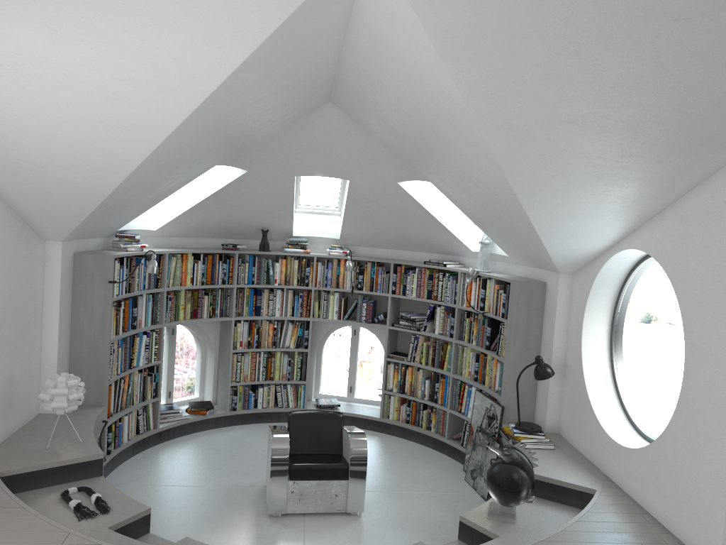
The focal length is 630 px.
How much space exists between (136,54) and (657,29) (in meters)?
2.29

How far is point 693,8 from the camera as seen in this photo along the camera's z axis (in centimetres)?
251

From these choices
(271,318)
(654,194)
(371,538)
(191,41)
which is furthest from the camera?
(271,318)

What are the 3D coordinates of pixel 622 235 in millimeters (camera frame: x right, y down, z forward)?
(1978, -135, 4797)

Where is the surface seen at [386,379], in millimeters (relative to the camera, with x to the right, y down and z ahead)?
(274, 1493, 7472)

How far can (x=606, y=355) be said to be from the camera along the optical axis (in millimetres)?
5452

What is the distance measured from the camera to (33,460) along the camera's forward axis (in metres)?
4.41

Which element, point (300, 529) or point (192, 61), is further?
point (300, 529)

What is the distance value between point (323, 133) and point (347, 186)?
3.19 ft

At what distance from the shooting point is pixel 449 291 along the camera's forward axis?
6919mm

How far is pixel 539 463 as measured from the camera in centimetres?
502

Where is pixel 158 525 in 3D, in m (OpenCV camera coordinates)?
(-1.63, 2.16, 5.00)

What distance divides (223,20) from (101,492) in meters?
3.39

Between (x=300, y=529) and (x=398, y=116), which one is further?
(x=300, y=529)

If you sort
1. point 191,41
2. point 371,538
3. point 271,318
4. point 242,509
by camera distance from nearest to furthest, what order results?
1. point 191,41
2. point 371,538
3. point 242,509
4. point 271,318

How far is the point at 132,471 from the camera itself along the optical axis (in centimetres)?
594

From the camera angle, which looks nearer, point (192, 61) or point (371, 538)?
point (192, 61)

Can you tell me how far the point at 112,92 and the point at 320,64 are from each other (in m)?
1.28

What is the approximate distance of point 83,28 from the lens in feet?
8.94

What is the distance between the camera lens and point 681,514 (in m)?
3.92

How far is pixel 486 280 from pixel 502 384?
3.60ft

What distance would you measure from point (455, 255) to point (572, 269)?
1.88 meters

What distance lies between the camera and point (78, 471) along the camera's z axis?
4.52 metres
